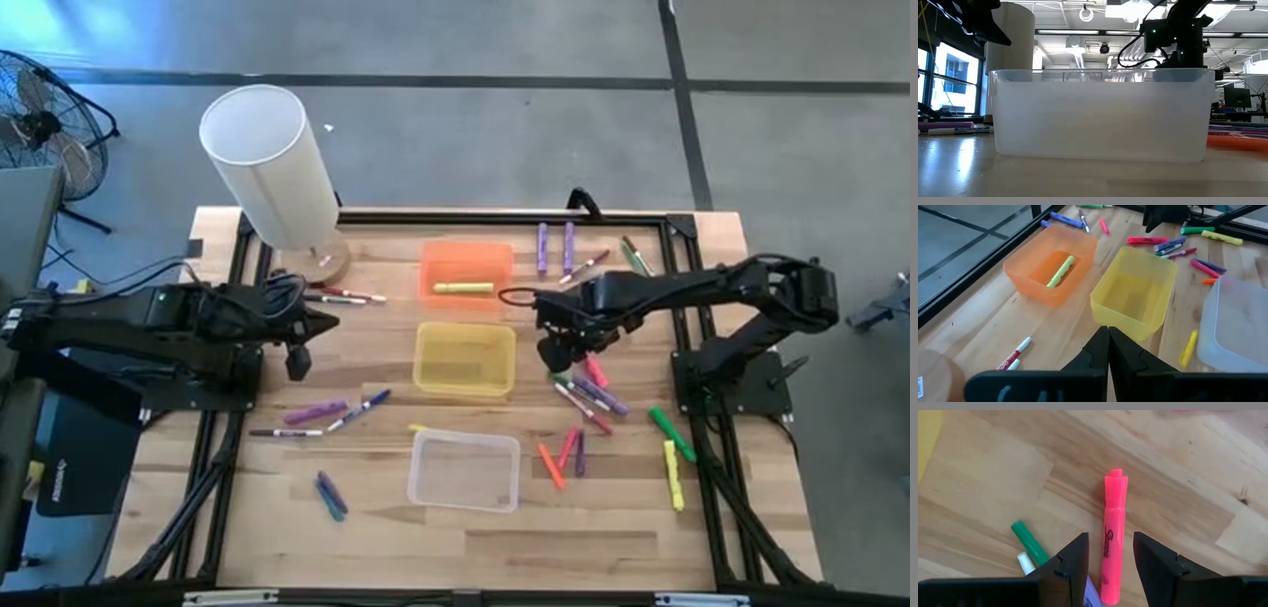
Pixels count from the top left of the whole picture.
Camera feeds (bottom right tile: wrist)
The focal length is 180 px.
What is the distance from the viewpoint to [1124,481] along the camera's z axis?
0.453 ft

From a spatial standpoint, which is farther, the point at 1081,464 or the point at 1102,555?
the point at 1102,555

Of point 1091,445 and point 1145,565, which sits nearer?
point 1145,565

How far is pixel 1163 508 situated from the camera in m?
0.16

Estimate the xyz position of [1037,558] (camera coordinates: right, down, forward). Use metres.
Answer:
(-0.051, 0.042, 0.153)

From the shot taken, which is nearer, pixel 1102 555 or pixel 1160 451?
pixel 1160 451

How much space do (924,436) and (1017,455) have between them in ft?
0.20

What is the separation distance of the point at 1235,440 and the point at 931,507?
259 mm

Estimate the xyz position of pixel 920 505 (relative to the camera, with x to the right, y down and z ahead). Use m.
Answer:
(-0.141, -0.004, 0.142)

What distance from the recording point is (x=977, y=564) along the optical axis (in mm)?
160

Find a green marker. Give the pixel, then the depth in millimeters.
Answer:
(1029, 544), 150 millimeters

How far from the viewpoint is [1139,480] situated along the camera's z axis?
0.500ft

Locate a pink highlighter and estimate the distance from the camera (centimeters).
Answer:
(1113, 546), 14.9 centimeters

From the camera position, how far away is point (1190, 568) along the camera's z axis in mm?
63

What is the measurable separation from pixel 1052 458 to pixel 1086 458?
0.089 ft

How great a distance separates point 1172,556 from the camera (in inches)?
2.83

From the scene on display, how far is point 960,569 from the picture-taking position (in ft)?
0.52

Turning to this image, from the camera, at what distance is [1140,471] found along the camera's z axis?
0.493 feet

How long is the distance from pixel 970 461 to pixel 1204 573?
16.5cm
